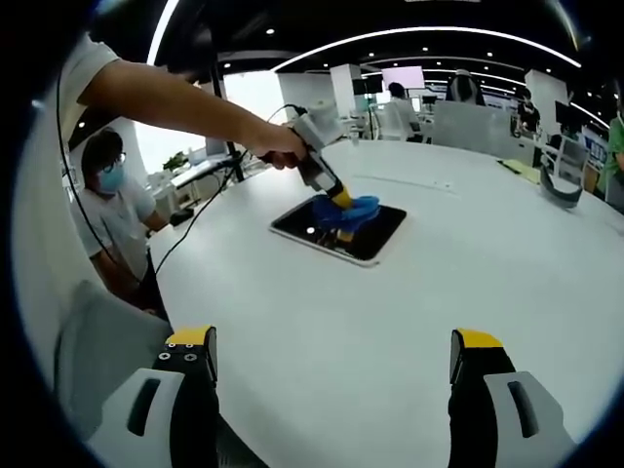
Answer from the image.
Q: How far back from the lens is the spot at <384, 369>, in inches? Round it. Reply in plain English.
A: Seen from the camera, the spot at <384, 369> lies at a depth of 6 inches.
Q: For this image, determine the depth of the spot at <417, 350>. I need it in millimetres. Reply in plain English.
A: The distance between the lens and the spot at <417, 350> is 159 millimetres.
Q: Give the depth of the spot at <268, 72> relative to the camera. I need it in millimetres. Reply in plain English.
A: From where the picture was taken, the spot at <268, 72> is about 3697 millimetres away.
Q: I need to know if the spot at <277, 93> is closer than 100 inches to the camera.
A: No.
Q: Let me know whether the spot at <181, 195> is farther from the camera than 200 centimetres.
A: Yes.
